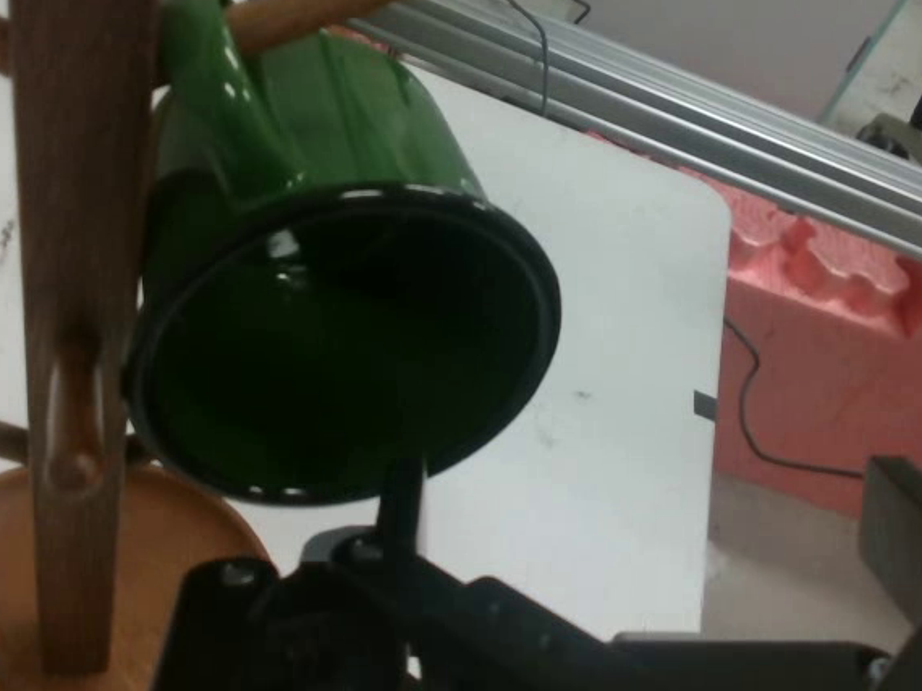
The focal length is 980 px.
Looking through the camera, the glossy green mug is about 25.1 centimeters away.
Measured across, the glossy green mug comes to 8.0 centimeters.
